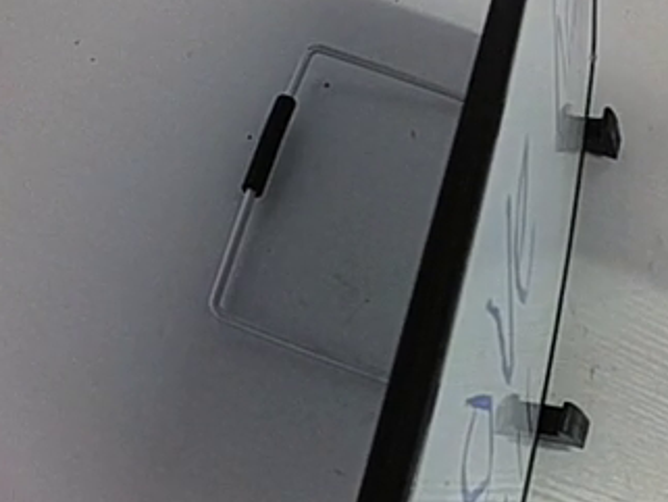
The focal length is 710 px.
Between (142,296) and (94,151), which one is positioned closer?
(142,296)

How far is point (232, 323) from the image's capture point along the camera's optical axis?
31.2cm

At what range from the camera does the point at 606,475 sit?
0.286 m

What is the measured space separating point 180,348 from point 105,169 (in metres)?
0.102

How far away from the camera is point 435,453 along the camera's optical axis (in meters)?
0.088

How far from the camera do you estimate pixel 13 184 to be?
33.9 centimetres

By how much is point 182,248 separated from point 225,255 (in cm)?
2.1

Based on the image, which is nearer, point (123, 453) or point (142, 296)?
point (123, 453)

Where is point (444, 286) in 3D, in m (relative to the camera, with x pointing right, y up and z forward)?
(0.014, -0.004, 0.088)

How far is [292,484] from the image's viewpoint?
28.4 centimetres

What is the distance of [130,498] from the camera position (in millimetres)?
278

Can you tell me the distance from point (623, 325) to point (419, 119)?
0.147m

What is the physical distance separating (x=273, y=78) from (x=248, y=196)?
74 millimetres

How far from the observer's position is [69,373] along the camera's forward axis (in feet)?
0.984

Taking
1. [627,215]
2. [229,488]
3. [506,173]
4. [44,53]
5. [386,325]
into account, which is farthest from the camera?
[44,53]

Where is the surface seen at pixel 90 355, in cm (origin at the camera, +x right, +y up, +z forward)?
(-11.0, -4.6, 30.4)

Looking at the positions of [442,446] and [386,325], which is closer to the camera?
[442,446]

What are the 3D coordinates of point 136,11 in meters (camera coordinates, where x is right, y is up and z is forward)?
(-0.118, 0.137, 0.388)

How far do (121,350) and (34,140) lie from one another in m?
0.127

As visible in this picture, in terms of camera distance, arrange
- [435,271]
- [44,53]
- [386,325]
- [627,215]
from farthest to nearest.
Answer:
[44,53] → [627,215] → [386,325] → [435,271]

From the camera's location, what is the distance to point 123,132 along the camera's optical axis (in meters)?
0.352

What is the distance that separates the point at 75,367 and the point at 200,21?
0.202 meters

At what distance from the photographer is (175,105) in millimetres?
360
